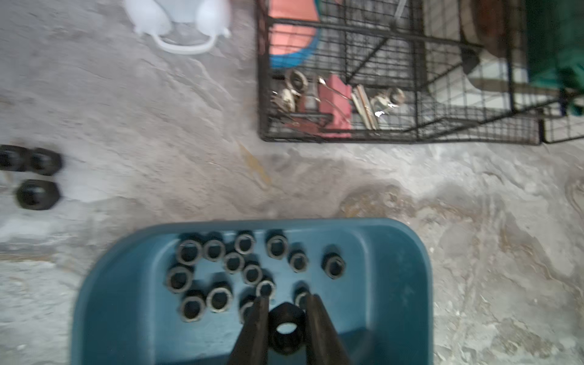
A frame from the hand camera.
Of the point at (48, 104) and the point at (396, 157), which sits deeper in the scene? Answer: point at (396, 157)
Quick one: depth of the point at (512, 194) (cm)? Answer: 27.5
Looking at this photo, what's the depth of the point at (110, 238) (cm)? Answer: 17.0
